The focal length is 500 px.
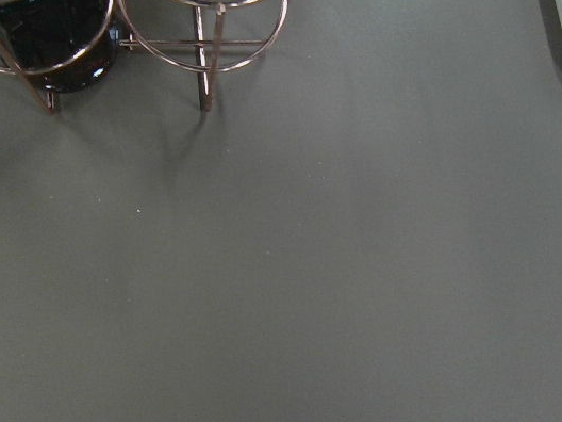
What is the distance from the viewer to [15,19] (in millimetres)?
207

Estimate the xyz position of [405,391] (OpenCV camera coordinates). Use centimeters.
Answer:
(7.8, 11.3, 30.6)

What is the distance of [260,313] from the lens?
297mm

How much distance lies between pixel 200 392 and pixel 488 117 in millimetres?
265

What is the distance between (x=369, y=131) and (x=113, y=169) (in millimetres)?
164

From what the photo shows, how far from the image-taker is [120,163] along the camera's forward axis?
296 mm

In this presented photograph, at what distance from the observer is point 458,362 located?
315 mm

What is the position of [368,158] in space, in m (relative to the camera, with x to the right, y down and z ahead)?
(0.058, -0.035, 0.326)

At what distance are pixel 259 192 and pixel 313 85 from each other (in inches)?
3.19

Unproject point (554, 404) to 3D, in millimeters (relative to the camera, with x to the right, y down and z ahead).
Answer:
(183, 130, 323)

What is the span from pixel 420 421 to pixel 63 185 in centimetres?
25.8

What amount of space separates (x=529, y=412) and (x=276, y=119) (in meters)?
0.254

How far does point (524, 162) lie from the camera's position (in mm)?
348

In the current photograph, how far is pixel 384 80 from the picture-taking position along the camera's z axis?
0.338m

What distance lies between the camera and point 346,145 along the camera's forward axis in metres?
0.325

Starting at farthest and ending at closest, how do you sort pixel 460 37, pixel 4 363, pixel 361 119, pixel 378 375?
pixel 460 37
pixel 361 119
pixel 378 375
pixel 4 363

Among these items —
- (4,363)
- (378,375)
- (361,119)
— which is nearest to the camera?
(4,363)

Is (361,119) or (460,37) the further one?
(460,37)

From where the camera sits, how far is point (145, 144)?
0.986 feet

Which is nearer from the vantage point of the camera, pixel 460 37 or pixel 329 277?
pixel 329 277

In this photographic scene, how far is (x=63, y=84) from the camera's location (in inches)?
11.07

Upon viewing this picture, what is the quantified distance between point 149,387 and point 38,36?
7.40 inches
